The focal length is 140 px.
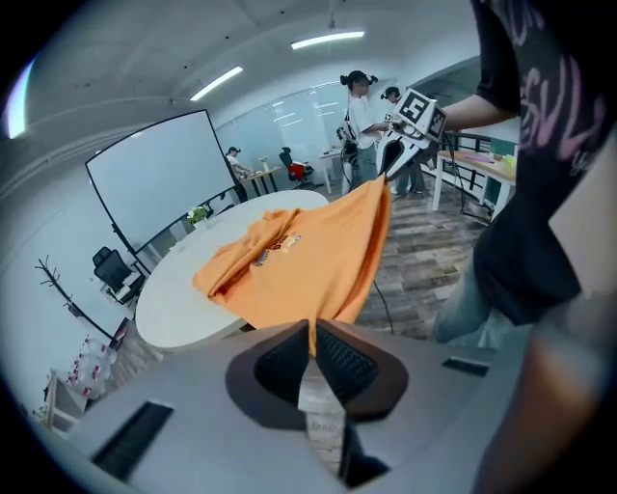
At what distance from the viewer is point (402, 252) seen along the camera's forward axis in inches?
46.63

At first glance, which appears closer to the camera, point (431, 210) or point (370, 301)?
point (370, 301)

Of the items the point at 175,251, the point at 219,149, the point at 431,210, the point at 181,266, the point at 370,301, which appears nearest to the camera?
the point at 181,266

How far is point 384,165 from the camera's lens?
28.1cm

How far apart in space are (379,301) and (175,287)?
112.0cm

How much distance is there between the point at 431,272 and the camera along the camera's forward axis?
0.937m

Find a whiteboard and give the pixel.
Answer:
(154, 173)

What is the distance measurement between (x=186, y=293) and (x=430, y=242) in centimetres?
173.6

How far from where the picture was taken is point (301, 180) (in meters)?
3.527

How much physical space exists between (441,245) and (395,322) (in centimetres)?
90.3

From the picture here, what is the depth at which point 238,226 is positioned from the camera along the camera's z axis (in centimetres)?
63.3

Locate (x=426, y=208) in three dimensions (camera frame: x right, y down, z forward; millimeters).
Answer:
(1555, -546, 1575)

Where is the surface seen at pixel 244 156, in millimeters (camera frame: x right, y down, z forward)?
(-1809, -2625, 3475)

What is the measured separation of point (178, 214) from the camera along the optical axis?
3.436 ft

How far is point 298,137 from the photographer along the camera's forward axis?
10.242 ft

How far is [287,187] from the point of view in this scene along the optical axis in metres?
3.950

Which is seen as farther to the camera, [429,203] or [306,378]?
[429,203]

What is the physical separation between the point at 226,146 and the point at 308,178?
8.524ft
